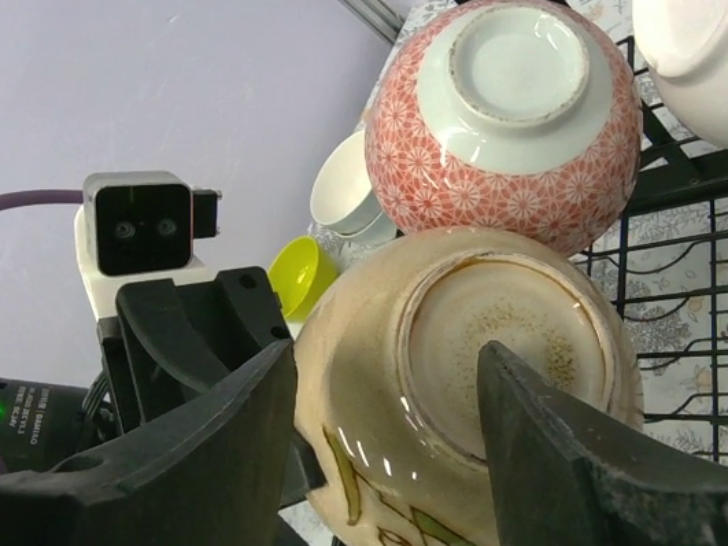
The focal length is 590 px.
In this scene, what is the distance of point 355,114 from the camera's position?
94.6 cm

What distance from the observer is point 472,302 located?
0.530ft

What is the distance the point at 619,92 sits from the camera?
204 mm

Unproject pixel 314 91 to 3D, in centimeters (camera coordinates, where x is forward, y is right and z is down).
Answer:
(89.6, -7.3, -27.2)

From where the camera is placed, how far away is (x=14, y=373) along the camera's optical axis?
0.717m

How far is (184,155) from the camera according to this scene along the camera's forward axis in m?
0.799

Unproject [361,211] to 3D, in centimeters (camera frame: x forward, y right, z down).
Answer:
(61.0, -0.2, -6.2)

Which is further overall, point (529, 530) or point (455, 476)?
point (455, 476)

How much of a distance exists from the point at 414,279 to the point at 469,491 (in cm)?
5.7

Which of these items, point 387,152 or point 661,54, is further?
point 387,152

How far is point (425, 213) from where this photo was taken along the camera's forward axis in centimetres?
22.4

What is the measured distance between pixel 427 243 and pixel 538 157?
0.055 m

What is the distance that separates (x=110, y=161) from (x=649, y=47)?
696 millimetres

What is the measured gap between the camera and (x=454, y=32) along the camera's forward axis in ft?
0.705

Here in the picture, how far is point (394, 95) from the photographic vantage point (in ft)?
0.731

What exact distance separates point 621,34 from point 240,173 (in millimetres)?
518

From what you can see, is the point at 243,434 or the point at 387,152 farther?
the point at 387,152
